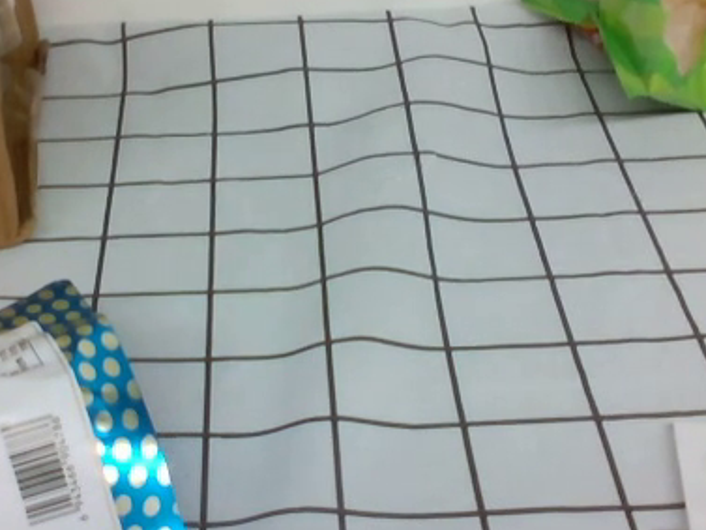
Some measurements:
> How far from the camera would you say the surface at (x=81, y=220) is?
Roughly 20.3 inches from the viewpoint.
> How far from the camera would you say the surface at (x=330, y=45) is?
Roughly 25.0 inches from the viewpoint.
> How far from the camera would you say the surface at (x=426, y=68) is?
Roughly 24.5 inches from the viewpoint.
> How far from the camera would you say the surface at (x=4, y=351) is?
Roughly 15.0 inches from the viewpoint.
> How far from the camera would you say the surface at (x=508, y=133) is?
Roughly 22.9 inches from the viewpoint.
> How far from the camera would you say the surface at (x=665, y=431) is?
Roughly 17.4 inches from the viewpoint.
